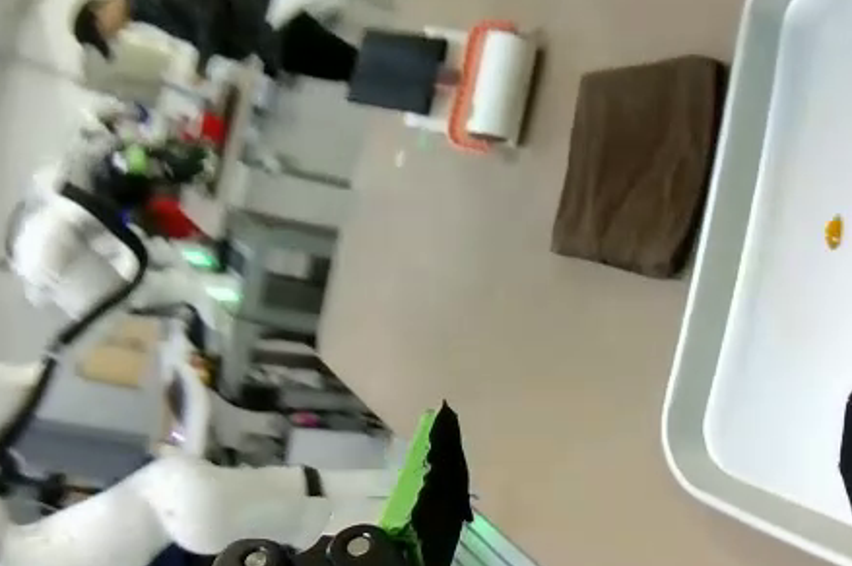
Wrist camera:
Q: What would the white roll measure tip to tip? A rough figure will do.
A: 10 centimeters.
Q: Compute the depth of the cloth at (x=645, y=121) in camera coordinates. A rough figure will do.
A: 53 centimeters.
